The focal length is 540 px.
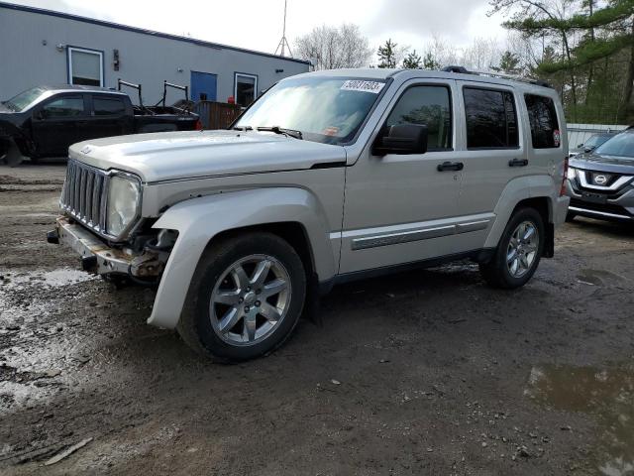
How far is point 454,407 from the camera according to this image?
3227 mm

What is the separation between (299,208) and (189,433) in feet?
4.88

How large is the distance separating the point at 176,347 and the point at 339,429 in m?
1.35

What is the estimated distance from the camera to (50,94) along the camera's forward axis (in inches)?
450

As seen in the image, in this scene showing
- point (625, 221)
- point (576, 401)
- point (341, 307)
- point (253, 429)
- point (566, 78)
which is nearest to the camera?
point (253, 429)

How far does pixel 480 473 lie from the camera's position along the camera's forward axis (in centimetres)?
264

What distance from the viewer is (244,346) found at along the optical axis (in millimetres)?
3479

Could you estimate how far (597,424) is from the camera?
3.16m

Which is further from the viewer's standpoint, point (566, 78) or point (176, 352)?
point (566, 78)

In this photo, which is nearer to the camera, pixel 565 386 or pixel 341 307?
pixel 565 386

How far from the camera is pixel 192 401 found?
3.08m

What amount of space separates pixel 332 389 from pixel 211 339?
2.62ft

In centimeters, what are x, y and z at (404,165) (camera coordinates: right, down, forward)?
(67, -55, 412)

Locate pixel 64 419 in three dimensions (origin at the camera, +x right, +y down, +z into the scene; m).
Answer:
(-1.31, 0.94, 2.82)

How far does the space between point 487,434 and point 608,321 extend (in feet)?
8.57

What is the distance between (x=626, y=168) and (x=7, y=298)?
881 centimetres

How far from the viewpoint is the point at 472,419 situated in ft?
10.2

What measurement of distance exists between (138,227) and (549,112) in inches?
175

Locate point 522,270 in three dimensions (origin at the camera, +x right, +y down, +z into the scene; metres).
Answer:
(2.12, 0.33, 5.59)

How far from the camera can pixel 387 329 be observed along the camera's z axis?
4309 millimetres

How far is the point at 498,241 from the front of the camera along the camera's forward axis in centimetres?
519

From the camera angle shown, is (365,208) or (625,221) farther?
(625,221)

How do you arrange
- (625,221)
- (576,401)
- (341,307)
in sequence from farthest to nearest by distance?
(625,221) → (341,307) → (576,401)
